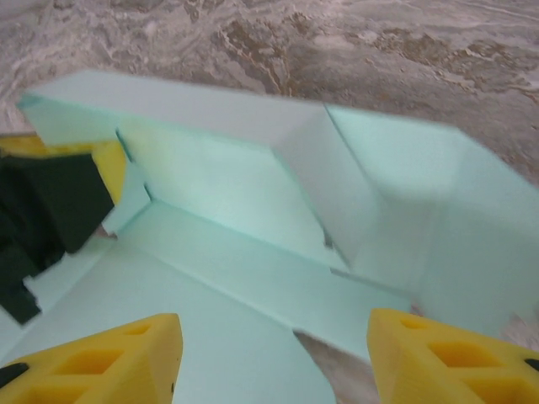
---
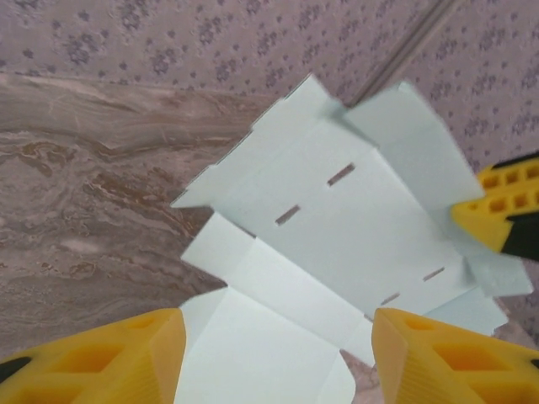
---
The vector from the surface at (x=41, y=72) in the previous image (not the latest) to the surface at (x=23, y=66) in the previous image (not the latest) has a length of 4.0 centimetres.
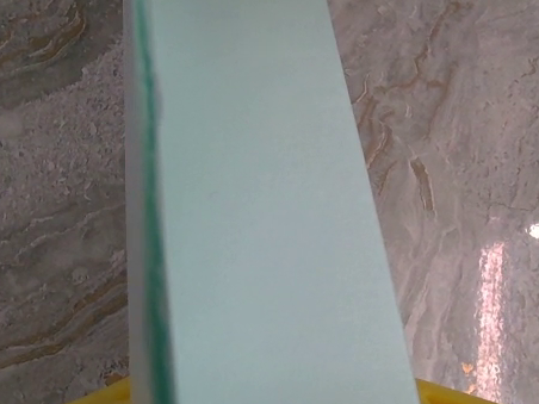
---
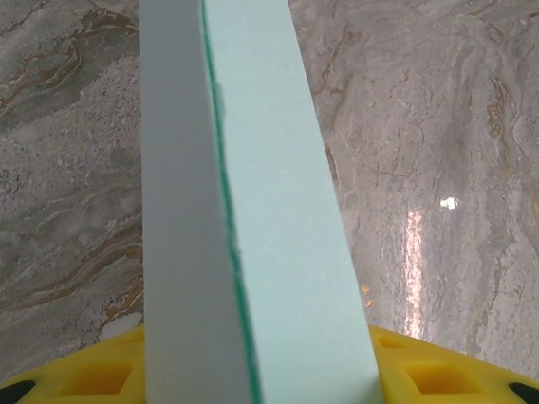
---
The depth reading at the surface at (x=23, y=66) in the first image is 42.9 centimetres.
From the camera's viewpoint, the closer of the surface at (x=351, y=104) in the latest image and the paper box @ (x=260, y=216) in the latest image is the paper box @ (x=260, y=216) in the latest image.
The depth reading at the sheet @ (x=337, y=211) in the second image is 22.7 centimetres.
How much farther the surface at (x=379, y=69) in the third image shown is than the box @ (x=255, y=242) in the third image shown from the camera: 15.3 centimetres.
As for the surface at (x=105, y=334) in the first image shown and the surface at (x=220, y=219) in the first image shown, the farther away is the surface at (x=220, y=219) in the first image shown.
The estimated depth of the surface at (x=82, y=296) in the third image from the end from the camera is 29.8 centimetres.
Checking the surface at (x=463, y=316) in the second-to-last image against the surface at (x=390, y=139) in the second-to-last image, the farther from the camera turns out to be the surface at (x=390, y=139) in the second-to-last image.
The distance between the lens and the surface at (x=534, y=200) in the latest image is 23.4 centimetres.
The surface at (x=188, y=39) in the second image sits 50.6 centimetres from the camera.
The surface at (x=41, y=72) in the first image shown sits 41.4 centimetres from the camera.
